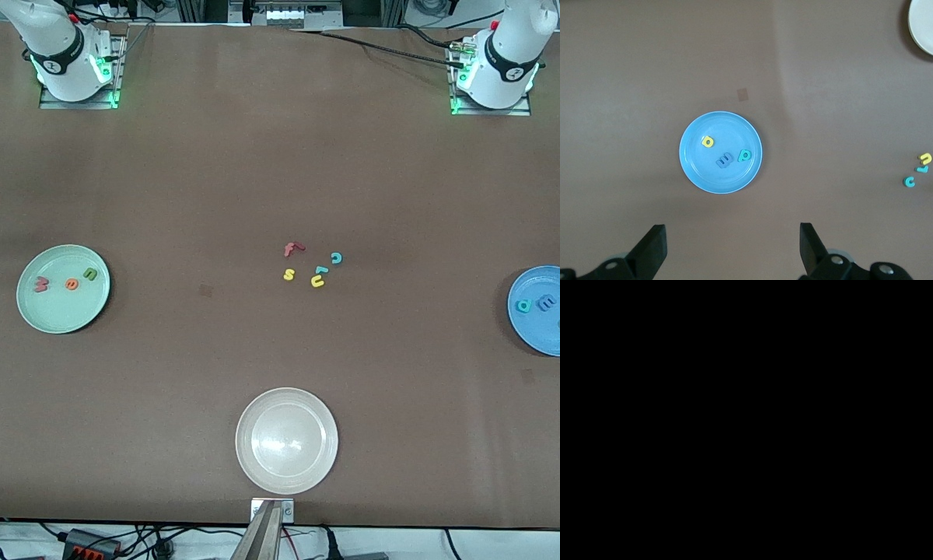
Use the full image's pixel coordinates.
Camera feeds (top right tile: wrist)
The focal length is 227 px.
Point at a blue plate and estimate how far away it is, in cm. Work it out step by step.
Pixel: (694, 169)
Edge pixels: (679, 152), (762, 152)
Apparent size = 762 - 679 = 83 px
Physical size ≈ 19.9 cm
Depth = focal length · physical size / apparent size = 227 · 19.9 / 83 = 54.4 cm
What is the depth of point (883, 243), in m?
0.566
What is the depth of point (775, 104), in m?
0.550
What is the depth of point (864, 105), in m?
0.545
